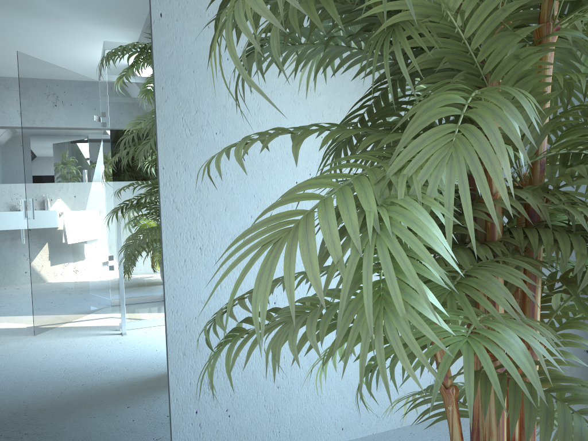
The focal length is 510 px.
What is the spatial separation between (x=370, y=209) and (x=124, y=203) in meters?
1.26

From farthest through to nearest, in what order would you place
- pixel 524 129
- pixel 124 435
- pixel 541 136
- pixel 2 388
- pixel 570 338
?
pixel 124 435 → pixel 2 388 → pixel 570 338 → pixel 541 136 → pixel 524 129

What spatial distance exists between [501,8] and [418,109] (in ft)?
0.54

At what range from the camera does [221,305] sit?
174 centimetres

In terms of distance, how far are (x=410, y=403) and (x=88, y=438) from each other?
1209 millimetres

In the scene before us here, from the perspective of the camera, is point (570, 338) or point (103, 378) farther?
point (103, 378)

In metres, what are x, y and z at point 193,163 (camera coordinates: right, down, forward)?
(-0.33, -0.19, 1.69)

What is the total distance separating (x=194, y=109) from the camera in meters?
1.69

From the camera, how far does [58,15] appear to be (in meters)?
1.54

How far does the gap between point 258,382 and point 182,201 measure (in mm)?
690

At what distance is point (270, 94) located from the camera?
179 centimetres

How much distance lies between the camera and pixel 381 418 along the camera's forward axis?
201 centimetres

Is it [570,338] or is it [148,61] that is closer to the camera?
[570,338]

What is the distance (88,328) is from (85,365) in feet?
0.38

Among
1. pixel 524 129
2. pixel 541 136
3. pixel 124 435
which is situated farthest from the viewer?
pixel 124 435

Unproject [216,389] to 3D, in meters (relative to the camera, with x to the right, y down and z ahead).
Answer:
(-0.26, 0.58, 1.74)

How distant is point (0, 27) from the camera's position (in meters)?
1.48

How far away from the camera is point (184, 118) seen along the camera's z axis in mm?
1675

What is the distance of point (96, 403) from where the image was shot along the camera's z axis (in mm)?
1607

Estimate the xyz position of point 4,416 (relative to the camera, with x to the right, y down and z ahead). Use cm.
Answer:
(-86, 58, 151)

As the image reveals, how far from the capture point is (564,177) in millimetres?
712

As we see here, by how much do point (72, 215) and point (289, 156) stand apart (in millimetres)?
745

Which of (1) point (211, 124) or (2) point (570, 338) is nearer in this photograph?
(2) point (570, 338)
